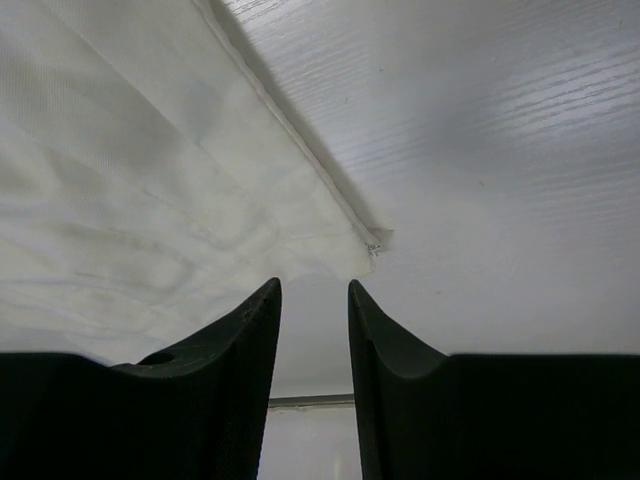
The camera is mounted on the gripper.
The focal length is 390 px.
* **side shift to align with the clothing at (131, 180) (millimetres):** 113 to the left
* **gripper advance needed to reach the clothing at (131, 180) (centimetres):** 9.7
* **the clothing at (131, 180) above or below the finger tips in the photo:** above
